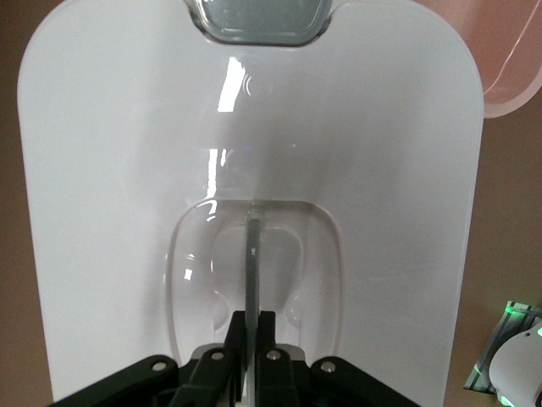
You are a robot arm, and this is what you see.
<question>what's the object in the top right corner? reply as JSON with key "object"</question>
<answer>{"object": "pink plastic container"}</answer>
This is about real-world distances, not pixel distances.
<question>Calculate the distance from pixel [412, 95] to pixel [523, 199]. Round it.</question>
<answer>0.48 m.</answer>
<question>Estimate how far from the lens pixel [496, 269] is. Round it.</question>
<answer>0.54 m.</answer>
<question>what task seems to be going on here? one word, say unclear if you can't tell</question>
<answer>Unclear</answer>
<question>Report the depth value at the white lid at [255, 127]. Round it.</question>
<answer>0.17 m.</answer>
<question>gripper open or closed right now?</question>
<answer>It looks closed or nearly so, with the black fingers close together.</answer>
<question>depth check: pixel [412, 95] vs pixel [523, 199], which is farther</question>
<answer>Pixel [523, 199].</answer>
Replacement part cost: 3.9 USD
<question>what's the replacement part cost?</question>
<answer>The replacement part costs 3.9 USD.</answer>
